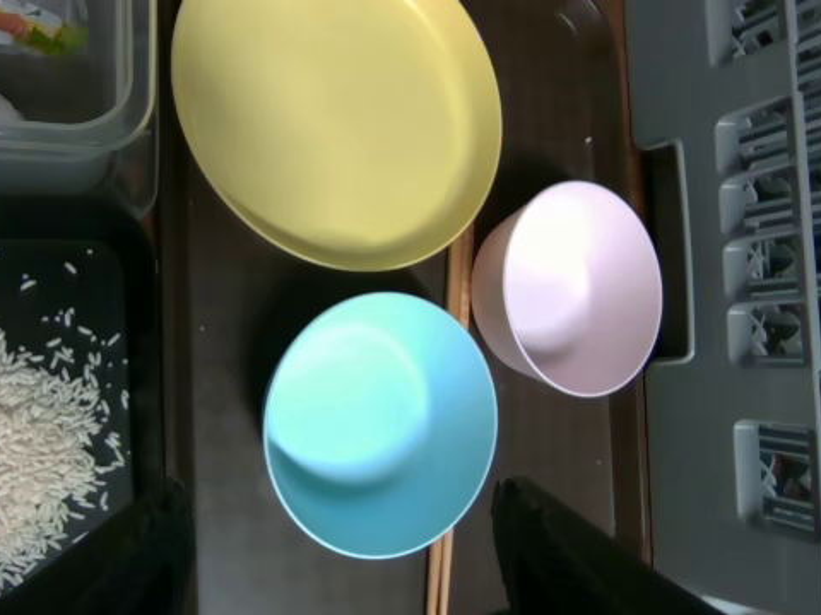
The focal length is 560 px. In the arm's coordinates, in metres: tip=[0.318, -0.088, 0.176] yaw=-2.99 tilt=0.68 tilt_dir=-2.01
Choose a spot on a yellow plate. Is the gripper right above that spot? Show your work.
Yellow plate: at (341, 111)
Spot straight below the gripper: (176, 411)
Offset right in the picture ≈ 0.081 m
Offset up in the picture ≈ 0.159 m
Picture right, in the arm's axes = (cos(yaw), sin(yaw)) = (cos(-2.99), sin(-2.99)) = (-0.989, -0.151)
Picture up, in the arm's axes = (-sin(yaw), cos(yaw)) = (0.151, -0.989)
Move = offset right × picture right + offset up × picture up = 0.081 × (-0.989, -0.151) + 0.159 × (0.151, -0.989) = (-0.056, -0.169) m
Target = tip + move = (0.318, -0.088) + (-0.056, -0.169) = (0.262, -0.257) m
Distance to move = √((-0.056)² + (-0.169)²) = 0.178 m
Lined up (within 0.02 m)? 0.178 ≥ 0.02, so no
